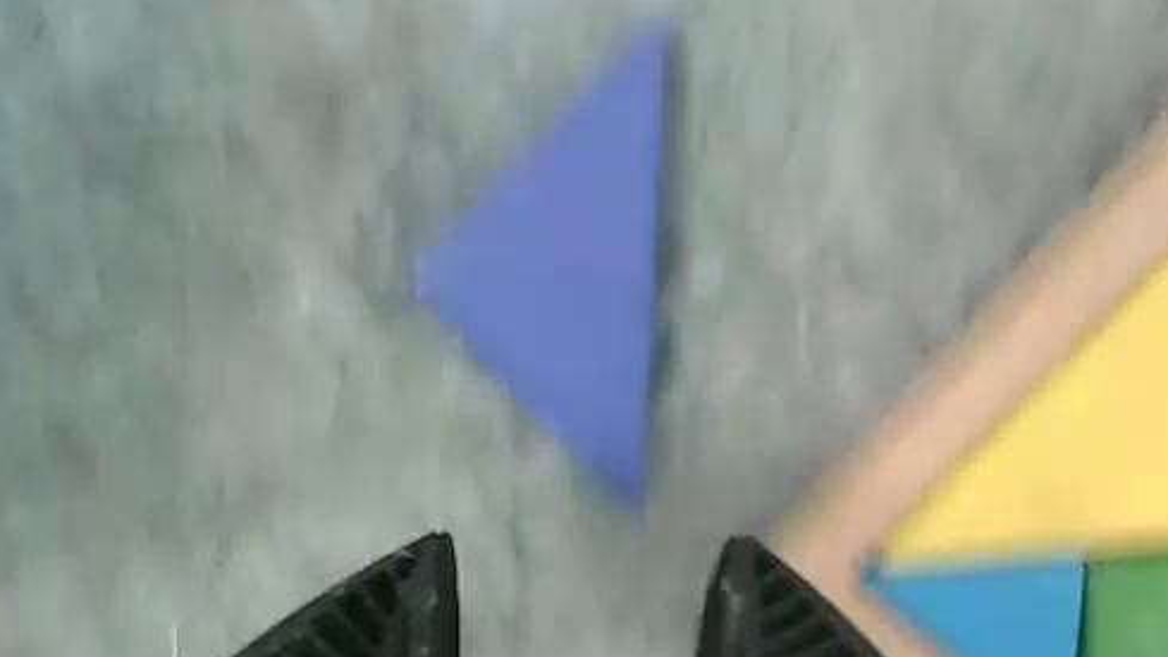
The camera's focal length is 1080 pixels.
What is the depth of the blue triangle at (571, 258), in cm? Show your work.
Actual span: about 4.0 cm
Edge pixels: (420, 248), (670, 265)
Span in pixels = sqrt((670 - 420)^2 + (265 - 248)^2) = 251 px
Depth = focal length * actual span / span in pixels = 1080 * 4.0 / 251 = 17.2 cm
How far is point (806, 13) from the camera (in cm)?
16.2
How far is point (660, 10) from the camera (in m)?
0.161
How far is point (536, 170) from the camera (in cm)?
16.5
